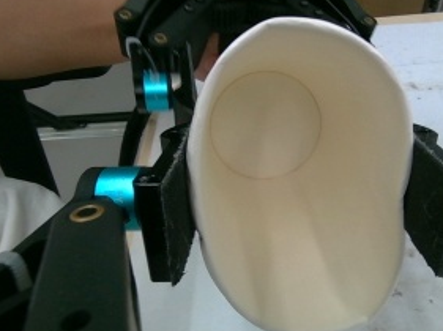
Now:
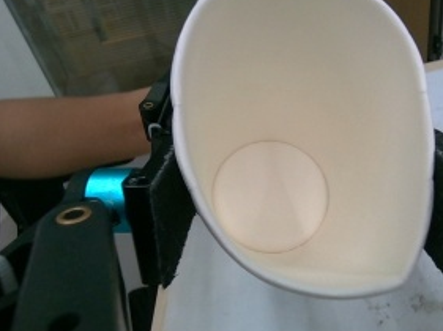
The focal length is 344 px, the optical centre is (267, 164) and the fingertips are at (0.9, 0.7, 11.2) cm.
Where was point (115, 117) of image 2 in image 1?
[88, 16]
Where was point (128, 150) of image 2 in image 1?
[103, 56]
